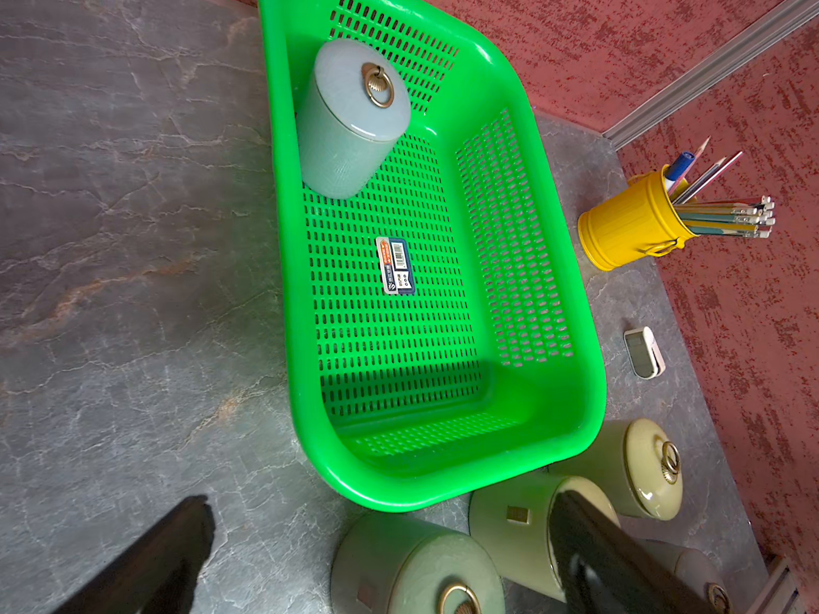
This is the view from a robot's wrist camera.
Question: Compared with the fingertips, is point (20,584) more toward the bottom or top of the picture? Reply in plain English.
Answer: Point (20,584) is closer to the bottom edge than the fingertips.

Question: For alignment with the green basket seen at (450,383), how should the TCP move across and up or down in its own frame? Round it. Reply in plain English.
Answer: Shift 7 centimeters to the right and 12 centimeters down.

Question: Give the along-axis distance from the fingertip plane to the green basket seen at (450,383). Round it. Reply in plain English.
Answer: Approximately 21 centimeters.

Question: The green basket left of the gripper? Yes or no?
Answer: No

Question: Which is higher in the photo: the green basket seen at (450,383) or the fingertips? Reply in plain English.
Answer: In the photo, the green basket seen at (450,383) appears higher than the fingertips.

